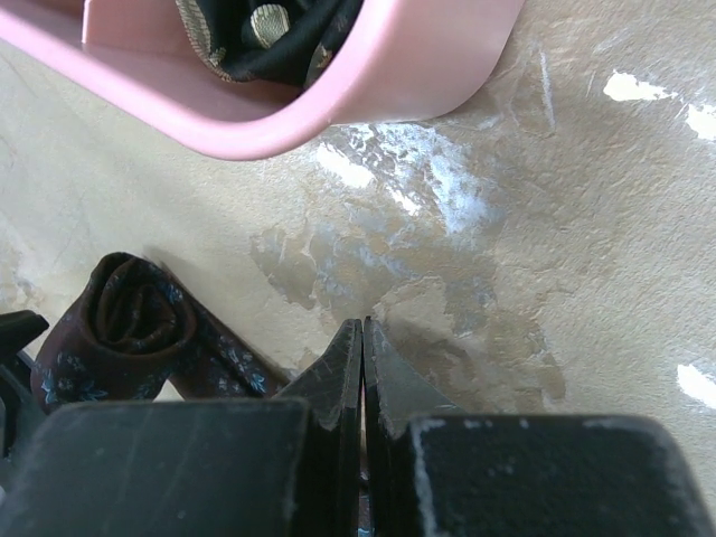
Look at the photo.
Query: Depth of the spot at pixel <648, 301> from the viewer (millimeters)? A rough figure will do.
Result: 118 mm.
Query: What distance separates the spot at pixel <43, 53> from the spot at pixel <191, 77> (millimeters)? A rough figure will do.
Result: 26 mm.
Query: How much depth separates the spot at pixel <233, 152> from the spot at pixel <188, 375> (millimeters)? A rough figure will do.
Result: 140 mm.
